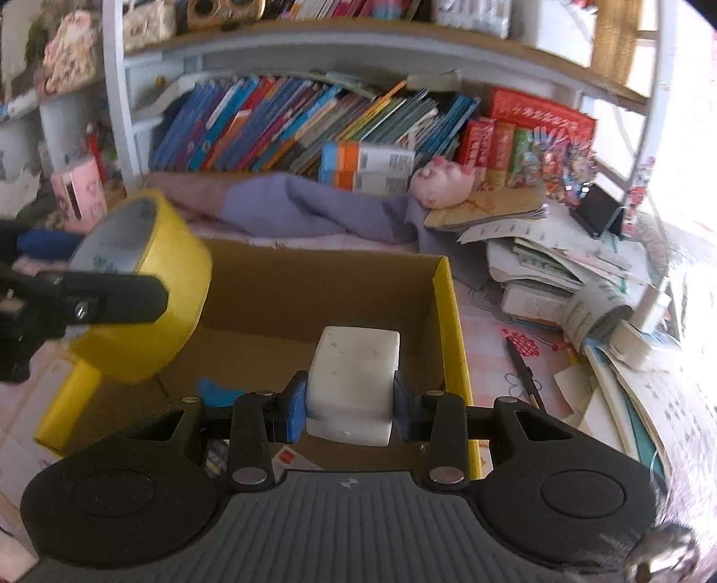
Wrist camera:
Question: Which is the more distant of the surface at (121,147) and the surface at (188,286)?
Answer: The surface at (121,147)

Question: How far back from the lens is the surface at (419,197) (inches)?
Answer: 18.8 in

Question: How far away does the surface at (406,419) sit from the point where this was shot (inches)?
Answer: 3.8 in

